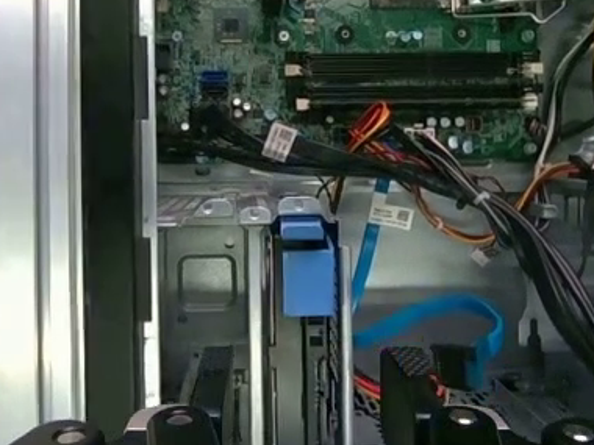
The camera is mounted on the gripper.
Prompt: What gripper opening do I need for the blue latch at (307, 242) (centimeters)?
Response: approximately 2.1 cm

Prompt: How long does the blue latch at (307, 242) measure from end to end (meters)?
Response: approximately 0.040 m

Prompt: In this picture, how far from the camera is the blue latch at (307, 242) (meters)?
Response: approximately 0.251 m

